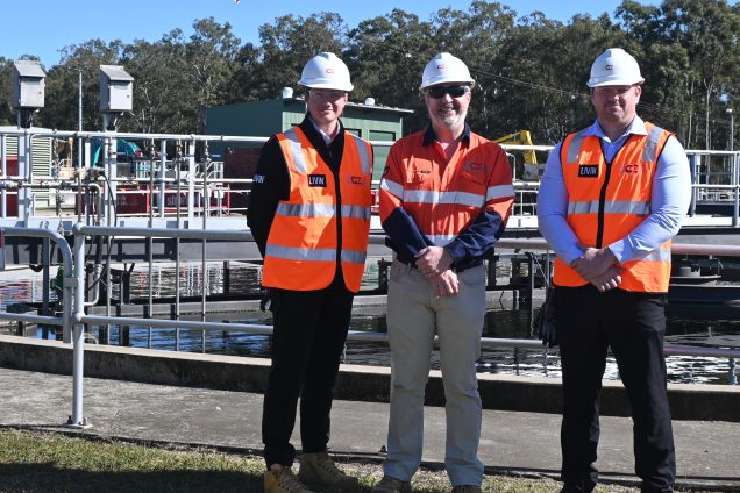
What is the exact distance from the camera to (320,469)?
215 inches

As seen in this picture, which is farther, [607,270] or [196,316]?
[196,316]

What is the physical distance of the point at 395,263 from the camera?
5.24 m

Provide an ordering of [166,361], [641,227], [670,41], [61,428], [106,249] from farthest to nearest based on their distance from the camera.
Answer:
[670,41]
[106,249]
[166,361]
[61,428]
[641,227]

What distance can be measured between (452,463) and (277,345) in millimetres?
983

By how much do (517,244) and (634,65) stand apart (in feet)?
4.69

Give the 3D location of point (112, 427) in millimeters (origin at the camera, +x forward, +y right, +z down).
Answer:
(6881, -1550, 1088)

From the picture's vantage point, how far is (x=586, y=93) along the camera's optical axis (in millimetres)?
76174

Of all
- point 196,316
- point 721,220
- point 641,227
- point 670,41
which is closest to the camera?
point 641,227

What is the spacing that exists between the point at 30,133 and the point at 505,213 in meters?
12.8

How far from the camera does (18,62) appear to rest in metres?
18.6

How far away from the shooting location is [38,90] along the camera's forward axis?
18805mm

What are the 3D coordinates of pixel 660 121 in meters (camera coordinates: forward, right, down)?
(74.91, 19.63, -8.45)

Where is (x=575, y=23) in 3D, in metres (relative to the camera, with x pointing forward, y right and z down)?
(77.65, 14.39, -15.61)

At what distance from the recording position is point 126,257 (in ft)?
58.8

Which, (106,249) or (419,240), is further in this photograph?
(106,249)

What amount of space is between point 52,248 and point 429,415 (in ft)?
36.4

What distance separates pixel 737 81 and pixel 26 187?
68.2 metres

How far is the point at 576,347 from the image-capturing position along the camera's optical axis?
5.11 meters

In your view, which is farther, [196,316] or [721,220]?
[721,220]

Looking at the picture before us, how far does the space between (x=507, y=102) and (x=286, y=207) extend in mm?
74915

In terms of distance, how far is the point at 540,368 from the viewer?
13277mm

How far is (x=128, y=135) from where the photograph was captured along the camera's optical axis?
16.2 meters
